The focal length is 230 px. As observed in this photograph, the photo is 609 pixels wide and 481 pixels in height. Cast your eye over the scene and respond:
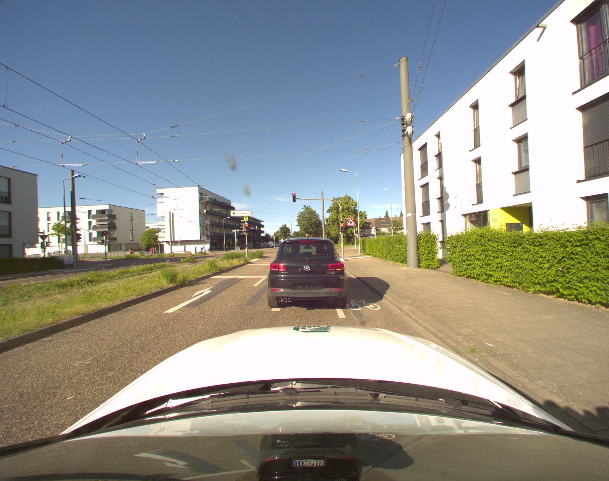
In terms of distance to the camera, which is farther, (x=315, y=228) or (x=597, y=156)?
(x=315, y=228)

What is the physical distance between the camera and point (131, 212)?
66454 millimetres

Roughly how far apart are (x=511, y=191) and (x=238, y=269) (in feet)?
44.7

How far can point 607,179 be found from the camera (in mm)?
6609

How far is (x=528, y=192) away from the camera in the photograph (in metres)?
8.98

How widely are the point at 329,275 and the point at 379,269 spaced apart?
687 cm

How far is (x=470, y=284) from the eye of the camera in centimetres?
658

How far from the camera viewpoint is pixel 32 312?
5282 millimetres

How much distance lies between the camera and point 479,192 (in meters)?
11.9

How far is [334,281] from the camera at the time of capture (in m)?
4.87

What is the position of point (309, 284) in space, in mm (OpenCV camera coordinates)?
(4, 964, 4948)

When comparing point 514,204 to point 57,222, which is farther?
point 57,222

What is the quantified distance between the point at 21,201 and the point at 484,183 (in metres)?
36.3

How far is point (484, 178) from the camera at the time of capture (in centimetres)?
1117

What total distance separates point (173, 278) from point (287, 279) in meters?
5.41

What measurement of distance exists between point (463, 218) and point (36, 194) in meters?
36.5

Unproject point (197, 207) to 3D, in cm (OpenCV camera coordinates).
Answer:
(-2780, -765, 5682)

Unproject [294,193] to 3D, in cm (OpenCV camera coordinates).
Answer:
(-122, -387, 1949)

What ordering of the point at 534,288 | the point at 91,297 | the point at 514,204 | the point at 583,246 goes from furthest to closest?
the point at 514,204 → the point at 91,297 → the point at 534,288 → the point at 583,246

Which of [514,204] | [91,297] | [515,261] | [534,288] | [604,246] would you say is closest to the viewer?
[604,246]

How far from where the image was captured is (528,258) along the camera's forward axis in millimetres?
5434

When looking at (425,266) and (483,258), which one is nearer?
(483,258)

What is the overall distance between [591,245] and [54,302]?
13184 mm
